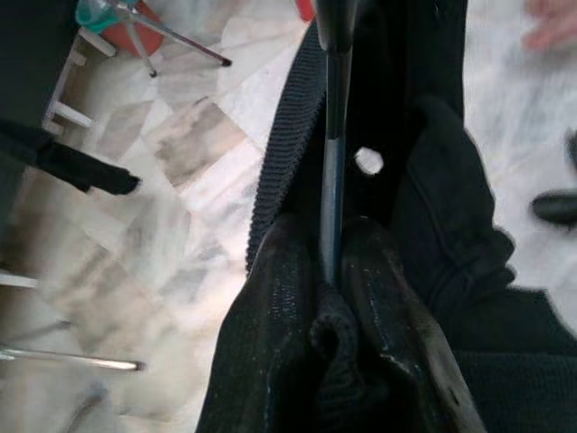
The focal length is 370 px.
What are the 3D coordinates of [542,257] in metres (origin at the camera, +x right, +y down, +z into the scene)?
(0.497, 0.080, 0.709)

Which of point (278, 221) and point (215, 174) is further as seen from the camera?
point (215, 174)

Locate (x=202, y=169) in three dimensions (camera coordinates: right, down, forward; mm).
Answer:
(-285, -157, 1225)

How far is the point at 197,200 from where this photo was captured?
1.195 meters

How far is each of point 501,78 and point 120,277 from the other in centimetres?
127.5

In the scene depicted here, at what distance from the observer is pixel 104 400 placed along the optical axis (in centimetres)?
114.7

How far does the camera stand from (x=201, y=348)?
1020 millimetres

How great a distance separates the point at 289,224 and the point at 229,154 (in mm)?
1134

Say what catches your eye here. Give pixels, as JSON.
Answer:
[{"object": "hanger", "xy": [331, 136]}]

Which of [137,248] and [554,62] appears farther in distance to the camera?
[137,248]

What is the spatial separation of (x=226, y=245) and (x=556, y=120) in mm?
866

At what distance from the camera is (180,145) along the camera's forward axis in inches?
51.71

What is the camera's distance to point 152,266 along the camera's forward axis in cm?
120.9

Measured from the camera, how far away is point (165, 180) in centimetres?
129.6

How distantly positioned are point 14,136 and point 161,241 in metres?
0.491

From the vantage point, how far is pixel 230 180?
45.24 inches

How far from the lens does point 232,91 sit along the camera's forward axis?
126.8cm
